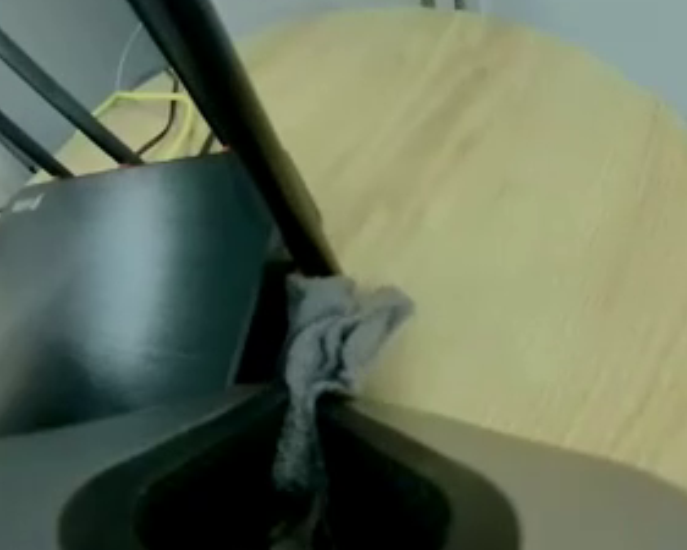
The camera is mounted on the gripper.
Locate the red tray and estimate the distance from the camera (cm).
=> no red tray in this image
